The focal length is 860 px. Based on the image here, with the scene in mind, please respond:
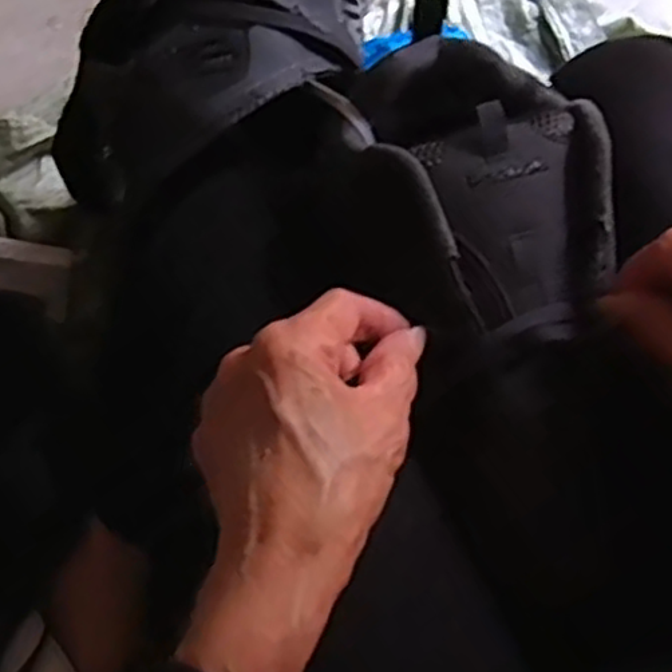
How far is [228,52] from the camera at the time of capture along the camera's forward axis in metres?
0.412

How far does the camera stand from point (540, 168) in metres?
0.366

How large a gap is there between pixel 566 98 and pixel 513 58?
0.584 meters

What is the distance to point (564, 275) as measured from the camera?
1.219ft

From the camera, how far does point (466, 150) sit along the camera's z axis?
1.198 feet

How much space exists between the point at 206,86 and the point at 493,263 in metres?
0.164

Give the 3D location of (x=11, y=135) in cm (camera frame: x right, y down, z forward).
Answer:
(-31.6, -19.5, 80.3)

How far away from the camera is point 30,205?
81.9cm

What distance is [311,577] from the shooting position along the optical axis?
278mm

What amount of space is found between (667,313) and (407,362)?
108mm

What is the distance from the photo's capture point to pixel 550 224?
36.8 centimetres

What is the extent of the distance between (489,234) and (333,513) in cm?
14.3

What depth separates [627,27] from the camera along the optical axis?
0.974 metres

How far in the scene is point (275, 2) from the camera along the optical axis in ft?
1.372

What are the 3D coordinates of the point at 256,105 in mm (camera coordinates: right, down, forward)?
(-39, -114, 412)

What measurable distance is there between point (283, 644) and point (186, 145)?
23.8cm

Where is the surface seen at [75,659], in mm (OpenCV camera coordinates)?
(-202, 248, 671)

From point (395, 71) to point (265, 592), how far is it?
0.781ft
